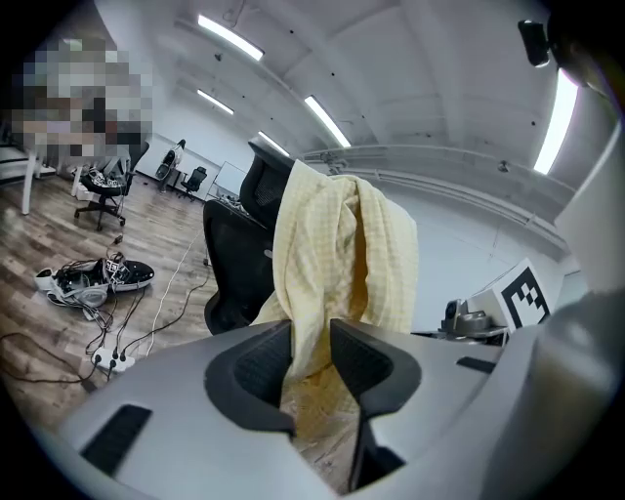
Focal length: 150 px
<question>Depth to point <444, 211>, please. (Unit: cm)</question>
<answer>From the lens, point <444, 211> is about 209.2 centimetres away.</answer>
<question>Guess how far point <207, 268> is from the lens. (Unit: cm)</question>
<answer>The distance from the camera to point <207, 268> is 150.5 centimetres.</answer>
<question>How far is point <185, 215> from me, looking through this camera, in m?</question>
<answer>In this image, the depth of point <185, 215> is roughly 2.487 metres.</answer>
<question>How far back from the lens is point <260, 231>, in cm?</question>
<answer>Relative to the camera, point <260, 231> sits at a depth of 28.7 centimetres.</answer>
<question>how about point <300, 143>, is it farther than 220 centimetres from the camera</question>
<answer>Yep.</answer>
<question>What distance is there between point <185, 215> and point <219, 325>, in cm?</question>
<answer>Point <185, 215> and point <219, 325> sit about 316.1 centimetres from each other.</answer>
